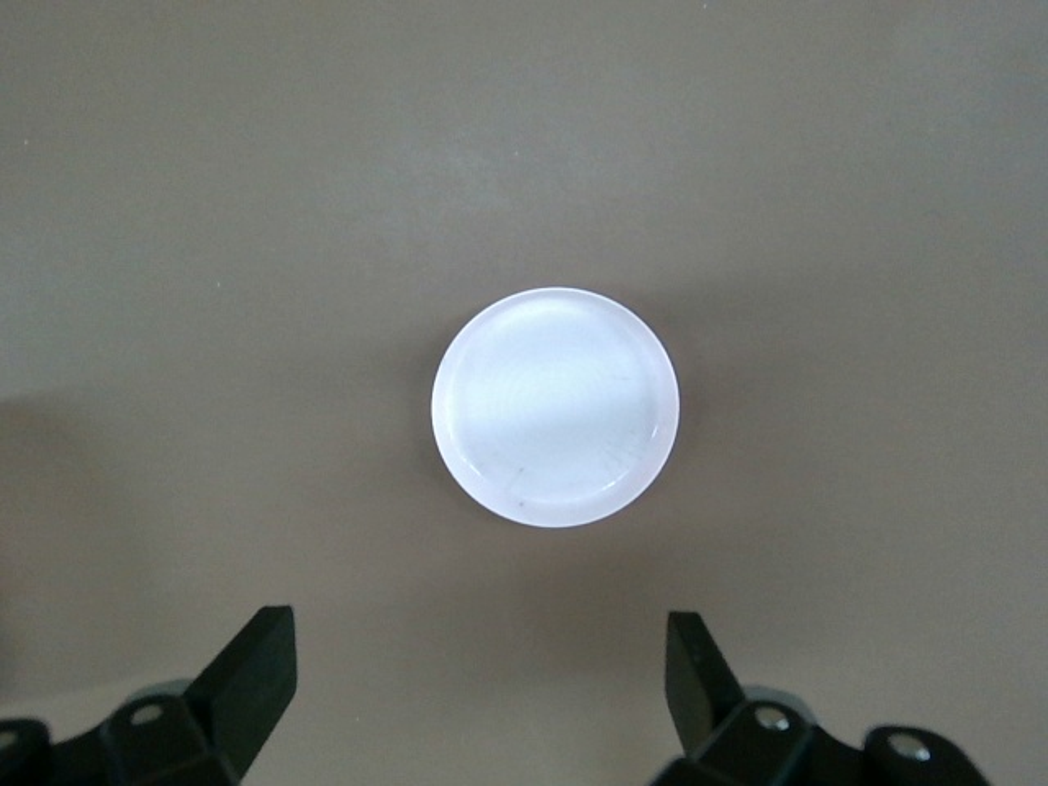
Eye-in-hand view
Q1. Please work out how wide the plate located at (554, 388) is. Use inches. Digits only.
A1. 7.3

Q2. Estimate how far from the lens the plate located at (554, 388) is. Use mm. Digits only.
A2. 487

